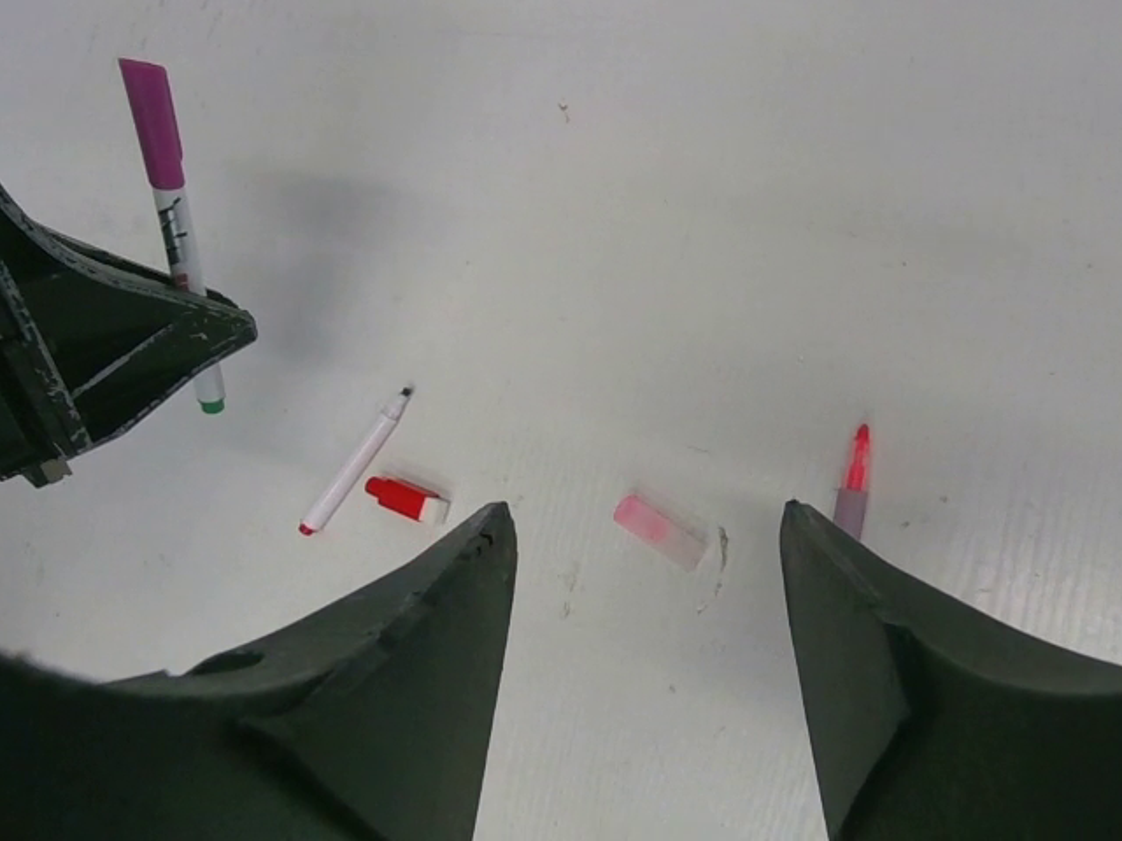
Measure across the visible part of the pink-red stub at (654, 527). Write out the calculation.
Actual size ≈ 4.0 cm
Opposite edges: (619, 503), (700, 558)
Size in pixels = √((700 − 619)² + (558 − 503)²) = 98 px
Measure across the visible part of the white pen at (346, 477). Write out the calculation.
Actual size ≈ 8.7 cm
Opposite edges: (305, 535), (411, 387)
Size in pixels = √((411 − 305)² + (535 − 387)²) = 182 px
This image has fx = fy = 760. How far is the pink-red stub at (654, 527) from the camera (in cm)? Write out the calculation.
Depth = focal length × actual size ÷ size in pixels = 760 × 4.0 ÷ 98 = 31.0 cm
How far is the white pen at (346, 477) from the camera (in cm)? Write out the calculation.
Depth = focal length × actual size ÷ size in pixels = 760 × 8.7 ÷ 182 = 36.3 cm
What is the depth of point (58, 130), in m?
0.47
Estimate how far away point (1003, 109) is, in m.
0.29
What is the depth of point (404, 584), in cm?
10.0
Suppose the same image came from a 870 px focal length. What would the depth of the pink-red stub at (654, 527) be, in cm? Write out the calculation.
Depth = focal length × actual size ÷ size in pixels = 870 × 4.0 ÷ 98 = 35.5 cm
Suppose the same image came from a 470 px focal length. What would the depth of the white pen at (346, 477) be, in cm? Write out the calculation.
Depth = focal length × actual size ÷ size in pixels = 470 × 8.7 ÷ 182 = 22.5 cm
